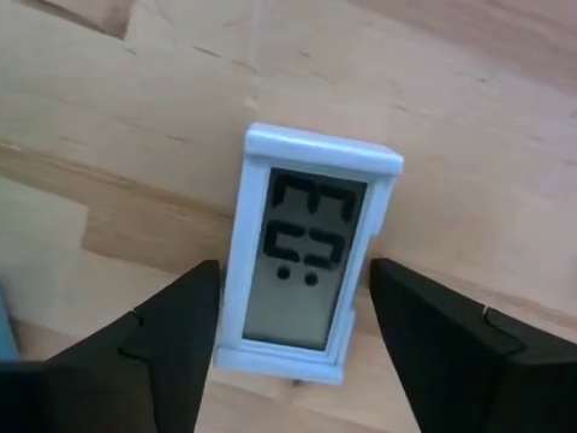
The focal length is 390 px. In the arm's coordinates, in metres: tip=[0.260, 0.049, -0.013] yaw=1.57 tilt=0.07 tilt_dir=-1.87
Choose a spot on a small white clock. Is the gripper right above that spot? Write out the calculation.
Small white clock: pixel (301, 257)
Going straight down, the gripper lands at: (306, 281)
Error right in the image ~ -0.002 m
Error up in the image ~ 0.012 m
Image right, in the arm's axes = (cos(yaw), sin(yaw)) = (cos(1.57), sin(1.57)) = (0.001, 1.000)
Image up, in the arm's axes = (-sin(yaw), cos(yaw)) = (-1.000, 0.001)
Move = error right * image right + error up * image up = -0.002 * (0.001, 1.000) + 0.012 * (-1.000, 0.001) = (-0.012, -0.002) m
Goal = tip + move = (0.260, 0.049) + (-0.012, -0.002) = (0.248, 0.047) m
Distance to move = sqrt((-0.012)**2 + (-0.002)**2) = 0.012 m
Lined up (within 0.02 m)? 0.012 < 0.02, so yes
